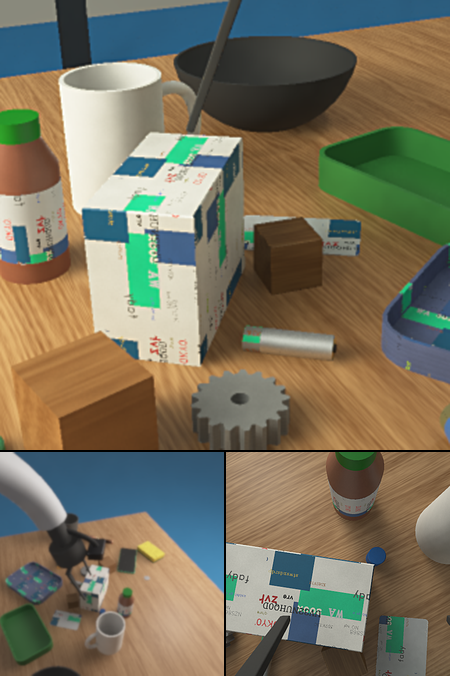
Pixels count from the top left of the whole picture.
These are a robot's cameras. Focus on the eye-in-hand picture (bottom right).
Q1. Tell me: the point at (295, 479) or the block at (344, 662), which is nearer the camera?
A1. the block at (344, 662)

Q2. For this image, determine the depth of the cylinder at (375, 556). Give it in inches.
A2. 8.0 inches

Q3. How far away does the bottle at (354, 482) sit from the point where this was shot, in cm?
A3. 15.5 centimetres

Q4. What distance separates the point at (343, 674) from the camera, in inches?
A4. 7.6 inches

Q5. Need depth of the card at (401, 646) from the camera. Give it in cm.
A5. 22.3 centimetres

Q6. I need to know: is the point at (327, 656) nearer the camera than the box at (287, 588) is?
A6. no

